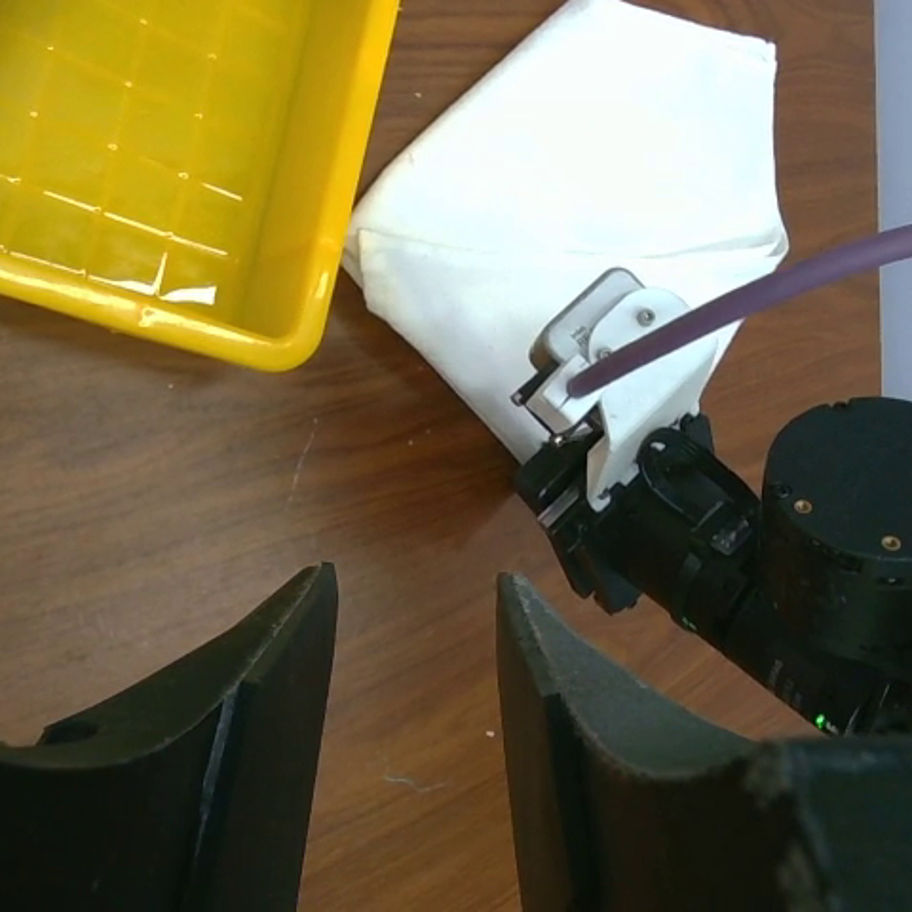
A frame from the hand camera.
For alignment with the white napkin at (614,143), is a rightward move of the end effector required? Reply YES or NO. YES
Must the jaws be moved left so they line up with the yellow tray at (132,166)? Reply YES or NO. YES
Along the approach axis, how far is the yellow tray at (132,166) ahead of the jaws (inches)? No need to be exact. 8 inches
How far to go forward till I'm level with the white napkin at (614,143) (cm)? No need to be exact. 34 centimeters
